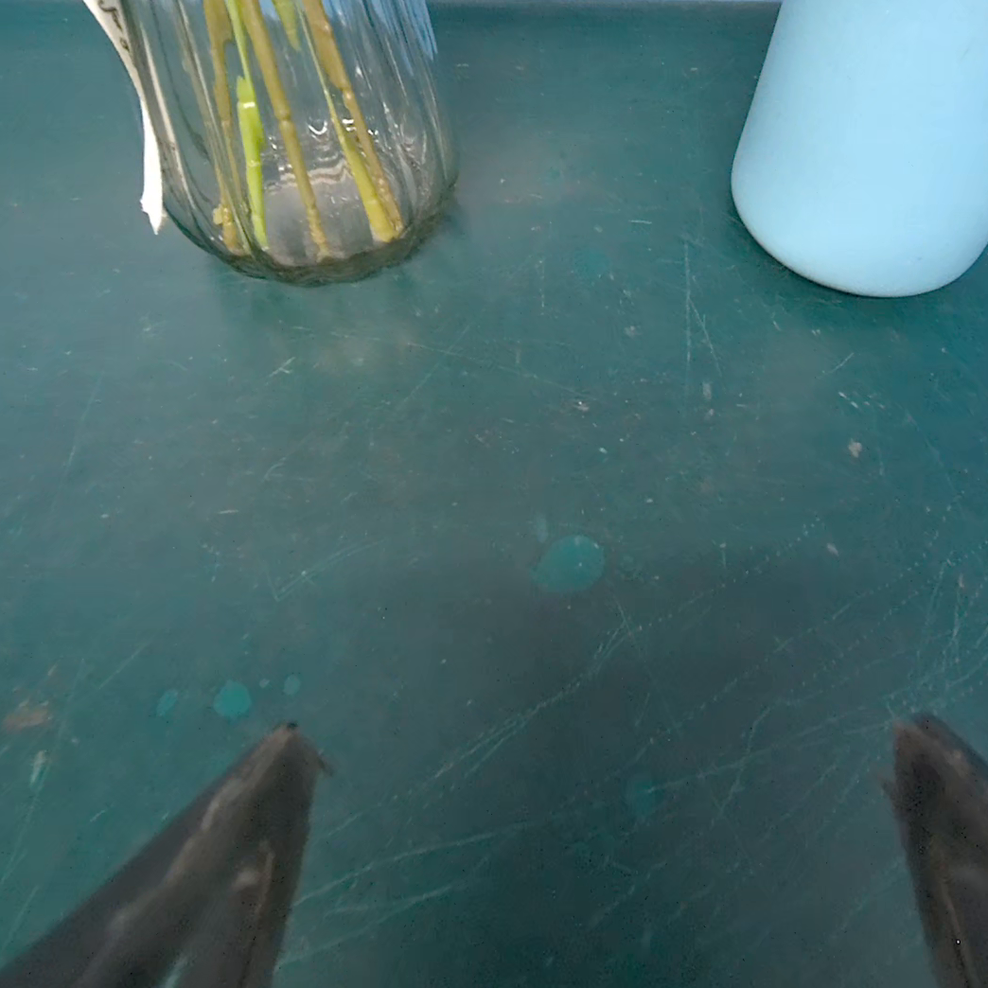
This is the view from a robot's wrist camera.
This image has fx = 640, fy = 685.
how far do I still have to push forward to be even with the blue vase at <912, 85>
Approx. 151 mm.
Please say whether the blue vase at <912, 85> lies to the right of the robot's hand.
Yes
